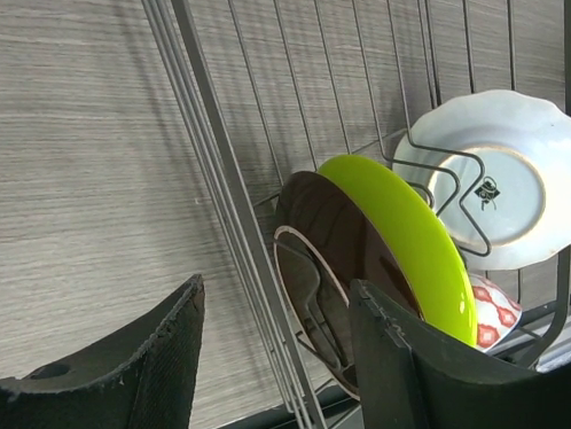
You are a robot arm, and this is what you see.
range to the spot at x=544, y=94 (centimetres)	49
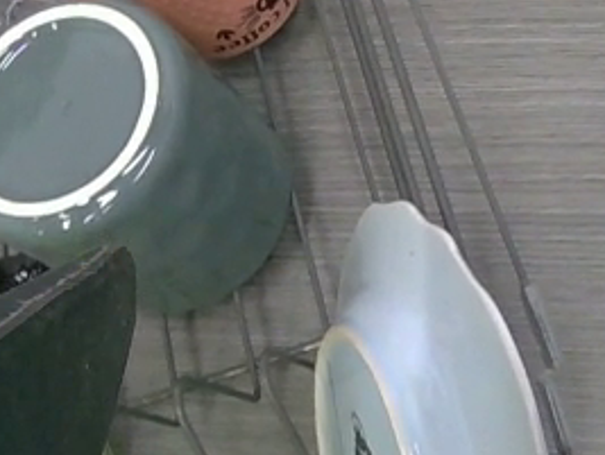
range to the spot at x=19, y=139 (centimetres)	28
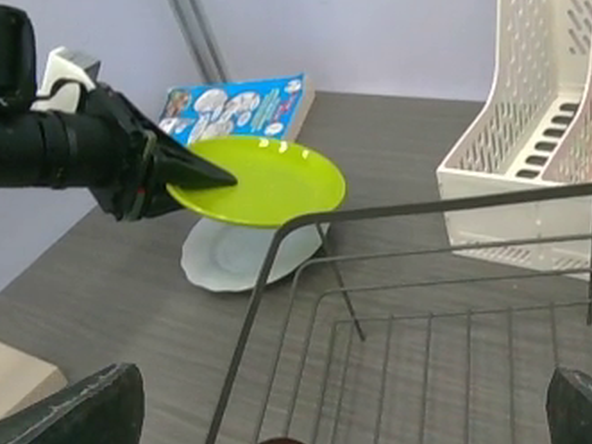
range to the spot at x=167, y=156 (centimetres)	56
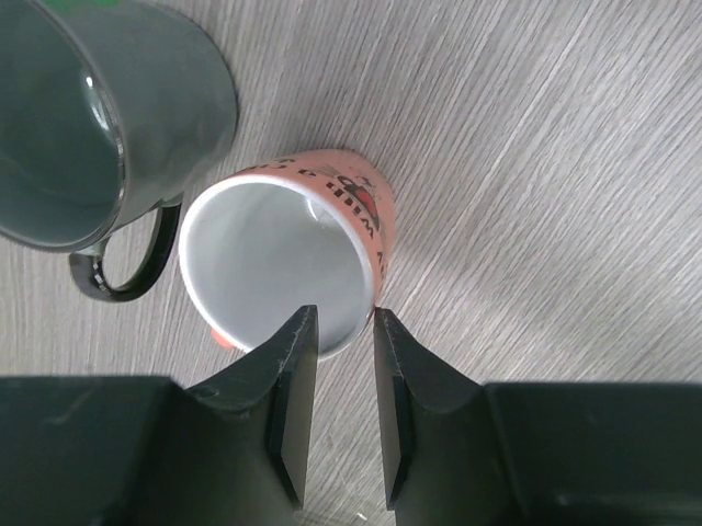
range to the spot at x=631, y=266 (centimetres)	19
